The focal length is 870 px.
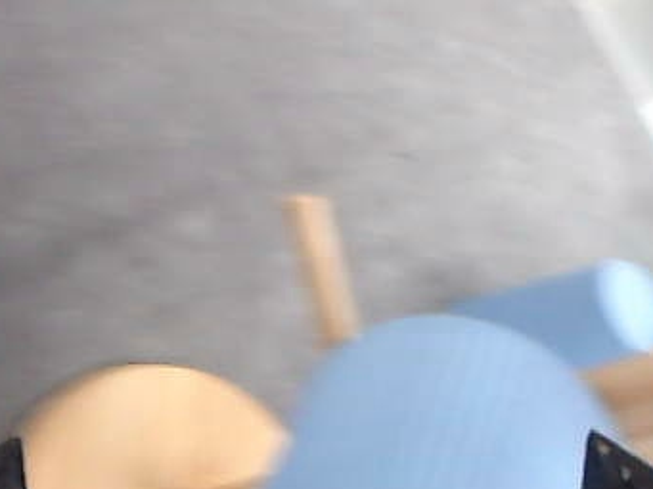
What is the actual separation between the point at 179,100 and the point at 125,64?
0.113 ft

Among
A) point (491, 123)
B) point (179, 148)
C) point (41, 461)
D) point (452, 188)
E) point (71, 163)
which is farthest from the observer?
point (491, 123)

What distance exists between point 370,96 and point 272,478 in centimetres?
42.6

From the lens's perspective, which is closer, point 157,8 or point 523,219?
point 157,8

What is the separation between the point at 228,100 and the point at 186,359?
16.5 cm

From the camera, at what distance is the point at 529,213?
655mm

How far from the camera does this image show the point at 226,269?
1.499ft

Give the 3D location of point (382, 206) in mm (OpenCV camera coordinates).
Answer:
(35, -24, 555)

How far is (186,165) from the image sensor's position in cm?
46.9

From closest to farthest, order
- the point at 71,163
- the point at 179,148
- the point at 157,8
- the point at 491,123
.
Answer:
the point at 71,163 < the point at 179,148 < the point at 157,8 < the point at 491,123

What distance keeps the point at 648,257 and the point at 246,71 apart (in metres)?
0.397

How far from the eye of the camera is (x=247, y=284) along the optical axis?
46.3cm

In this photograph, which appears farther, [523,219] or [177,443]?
[523,219]

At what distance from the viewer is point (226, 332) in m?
0.441

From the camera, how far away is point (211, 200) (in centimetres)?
47.0

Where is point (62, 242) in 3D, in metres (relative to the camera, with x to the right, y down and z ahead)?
(-0.124, -0.001, 0.404)

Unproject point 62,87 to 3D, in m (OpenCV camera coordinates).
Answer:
(-0.134, -0.079, 0.439)

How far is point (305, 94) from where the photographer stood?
1.811 ft

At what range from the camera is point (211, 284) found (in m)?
0.448

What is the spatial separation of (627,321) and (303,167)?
0.667 feet

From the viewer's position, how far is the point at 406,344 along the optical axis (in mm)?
214

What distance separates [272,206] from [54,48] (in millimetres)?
143

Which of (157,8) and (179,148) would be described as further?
(157,8)
